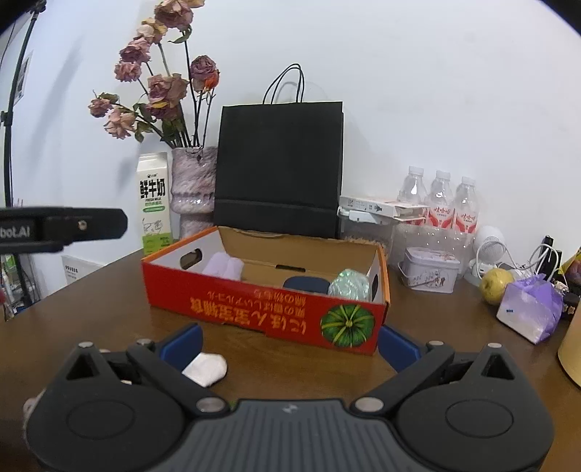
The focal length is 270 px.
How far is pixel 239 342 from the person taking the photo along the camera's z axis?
1.011 feet

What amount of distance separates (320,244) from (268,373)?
289 millimetres

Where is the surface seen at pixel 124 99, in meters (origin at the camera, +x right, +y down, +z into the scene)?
(-0.544, -0.527, 0.631)

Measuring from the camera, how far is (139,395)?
0.053 metres

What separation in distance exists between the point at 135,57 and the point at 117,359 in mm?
556

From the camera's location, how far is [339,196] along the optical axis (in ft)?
1.578

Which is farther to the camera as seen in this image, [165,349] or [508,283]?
[508,283]

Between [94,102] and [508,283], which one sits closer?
[508,283]

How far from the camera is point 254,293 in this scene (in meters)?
0.301

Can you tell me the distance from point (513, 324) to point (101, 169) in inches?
46.88

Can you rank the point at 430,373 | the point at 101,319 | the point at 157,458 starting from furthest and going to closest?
1. the point at 101,319
2. the point at 430,373
3. the point at 157,458

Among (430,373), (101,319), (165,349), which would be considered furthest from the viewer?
(101,319)

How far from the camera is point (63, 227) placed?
0.321 ft

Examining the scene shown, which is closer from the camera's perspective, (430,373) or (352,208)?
(430,373)

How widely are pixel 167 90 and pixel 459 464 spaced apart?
0.573 m

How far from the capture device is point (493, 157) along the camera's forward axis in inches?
17.81

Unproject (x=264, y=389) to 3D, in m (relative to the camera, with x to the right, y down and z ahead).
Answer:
(-0.026, 0.123, 0.240)

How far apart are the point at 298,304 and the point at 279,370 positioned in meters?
0.075

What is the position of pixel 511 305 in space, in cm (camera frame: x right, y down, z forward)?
(35.7, 7.1, 32.4)

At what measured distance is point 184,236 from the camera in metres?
0.588

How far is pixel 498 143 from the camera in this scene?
0.437 m

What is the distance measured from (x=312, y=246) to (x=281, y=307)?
225 mm

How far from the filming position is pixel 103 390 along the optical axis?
2.02 inches
